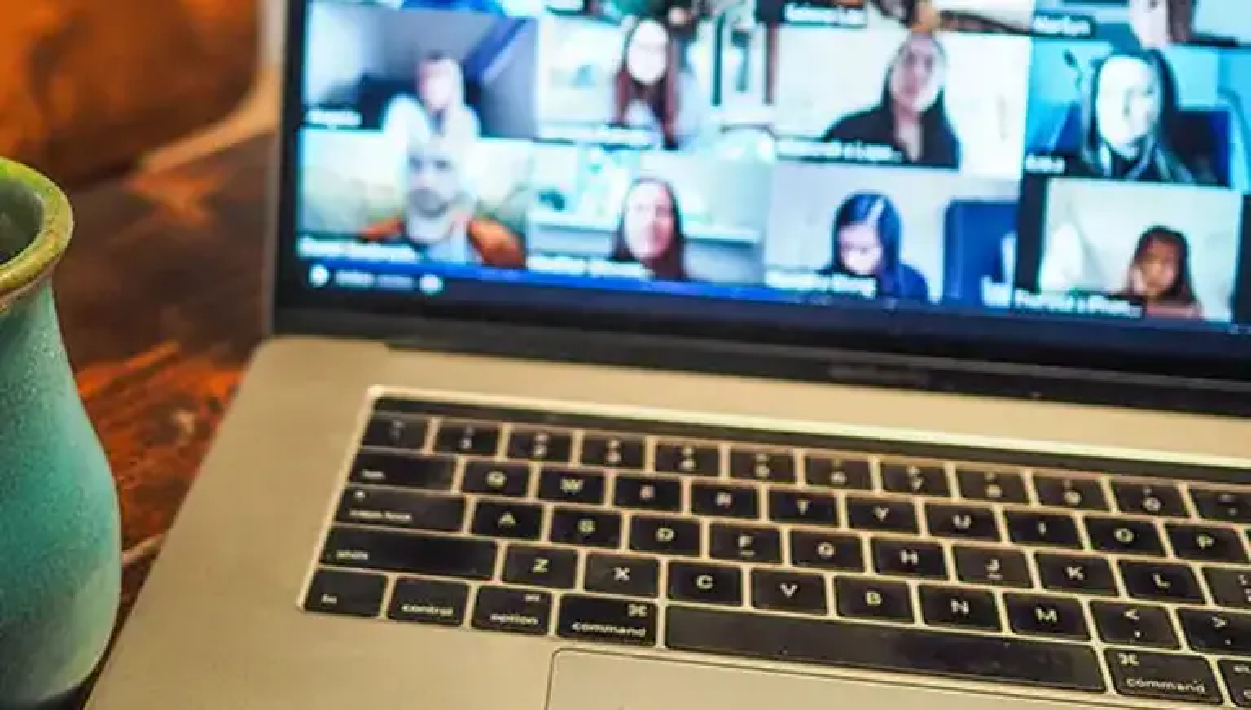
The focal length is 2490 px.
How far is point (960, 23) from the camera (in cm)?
61.2
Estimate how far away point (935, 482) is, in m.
0.598
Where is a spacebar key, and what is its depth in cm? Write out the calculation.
Location: (883, 648)
Endpoints: (665, 626), (1101, 674)
Apparent size = √((1101 − 665)² + (674 − 626)²) = 439 px
Physical size ≈ 9.6 cm
Depth = focal length × physical size ÷ apparent size = 2490 × 9.6 ÷ 439 = 54.5 cm
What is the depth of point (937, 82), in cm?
61.6
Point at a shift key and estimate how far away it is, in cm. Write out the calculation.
Location: (411, 552)
Endpoints: (326, 546), (494, 560)
Apparent size = √((494 − 326)² + (560 − 546)²) = 169 px
Physical size ≈ 3.8 cm
Depth = focal length × physical size ÷ apparent size = 2490 × 3.8 ÷ 169 = 56.0 cm
